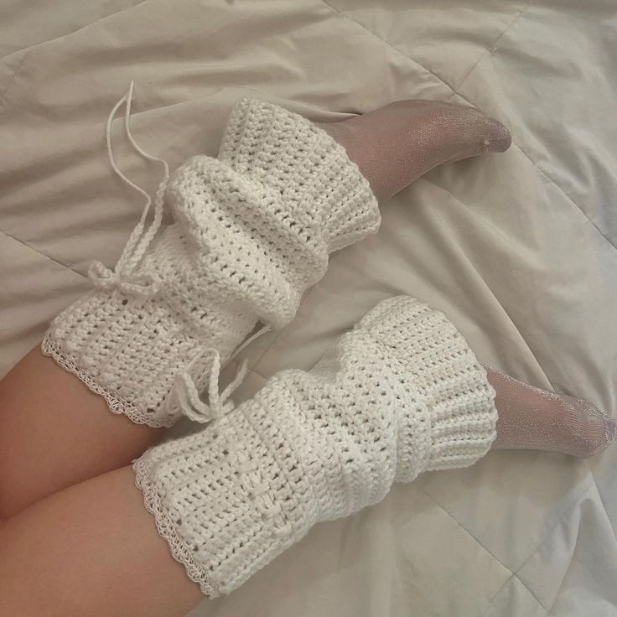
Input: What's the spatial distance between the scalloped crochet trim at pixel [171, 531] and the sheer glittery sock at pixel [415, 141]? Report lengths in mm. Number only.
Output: 426
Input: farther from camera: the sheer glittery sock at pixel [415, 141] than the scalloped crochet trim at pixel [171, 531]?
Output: yes
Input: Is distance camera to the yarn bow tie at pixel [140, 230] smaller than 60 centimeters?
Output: no
